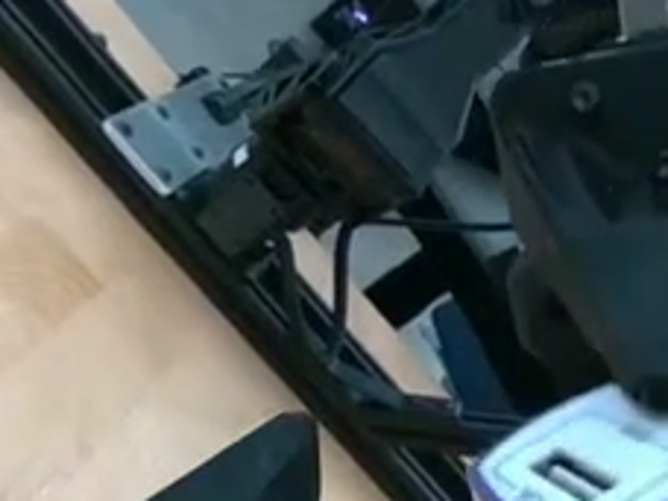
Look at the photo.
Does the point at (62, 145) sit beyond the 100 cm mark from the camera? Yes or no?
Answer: no
